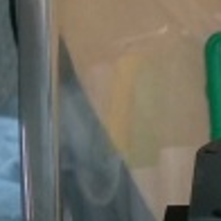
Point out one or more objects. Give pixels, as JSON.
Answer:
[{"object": "clear plastic bin", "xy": [37, 41]}]

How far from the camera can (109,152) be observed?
25.9 cm

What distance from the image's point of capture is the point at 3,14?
1167 millimetres

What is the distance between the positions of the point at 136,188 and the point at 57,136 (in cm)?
13.1

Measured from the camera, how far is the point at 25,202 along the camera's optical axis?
4.89 inches

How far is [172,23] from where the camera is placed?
25.4 cm

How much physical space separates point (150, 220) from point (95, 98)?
7.1 cm

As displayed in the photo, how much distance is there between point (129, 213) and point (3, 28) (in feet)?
3.180

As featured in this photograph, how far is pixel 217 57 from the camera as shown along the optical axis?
20.6cm

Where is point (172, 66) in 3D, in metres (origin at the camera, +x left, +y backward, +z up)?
(-0.032, -0.250, 0.022)

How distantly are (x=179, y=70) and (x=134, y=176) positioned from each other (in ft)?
0.190

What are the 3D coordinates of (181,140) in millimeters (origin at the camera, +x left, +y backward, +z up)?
(-35, -241, -15)

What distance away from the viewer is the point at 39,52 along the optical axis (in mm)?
129

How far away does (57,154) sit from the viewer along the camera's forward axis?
12.2 cm

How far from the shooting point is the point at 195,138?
237 millimetres
